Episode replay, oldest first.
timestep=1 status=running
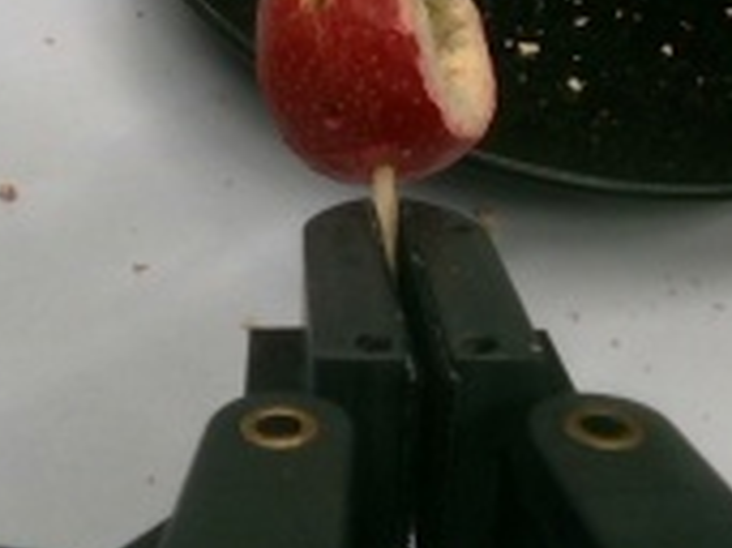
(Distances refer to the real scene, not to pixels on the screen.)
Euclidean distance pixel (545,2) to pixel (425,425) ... 17.9cm
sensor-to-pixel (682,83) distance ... 21.8cm
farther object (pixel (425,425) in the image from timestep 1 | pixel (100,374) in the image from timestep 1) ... pixel (100,374) in the image from timestep 1
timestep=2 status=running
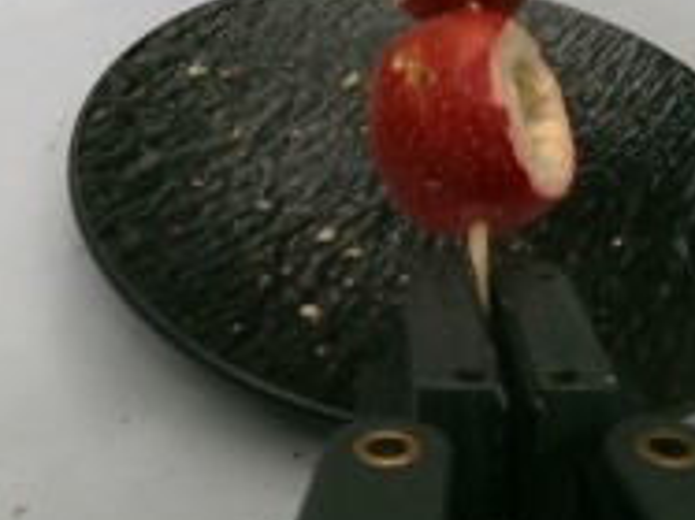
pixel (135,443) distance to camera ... 18.2cm
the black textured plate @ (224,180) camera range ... 23.0cm
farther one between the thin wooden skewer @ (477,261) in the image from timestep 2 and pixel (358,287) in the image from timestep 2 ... pixel (358,287) in the image from timestep 2
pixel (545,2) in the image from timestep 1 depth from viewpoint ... 23.4cm
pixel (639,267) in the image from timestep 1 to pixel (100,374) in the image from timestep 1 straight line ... 11.0cm
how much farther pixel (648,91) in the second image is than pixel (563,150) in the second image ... 17.1cm
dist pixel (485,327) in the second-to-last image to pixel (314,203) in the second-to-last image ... 11.8cm
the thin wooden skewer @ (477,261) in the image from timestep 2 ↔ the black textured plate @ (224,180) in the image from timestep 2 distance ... 13.7cm
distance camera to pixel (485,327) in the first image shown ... 7.7cm
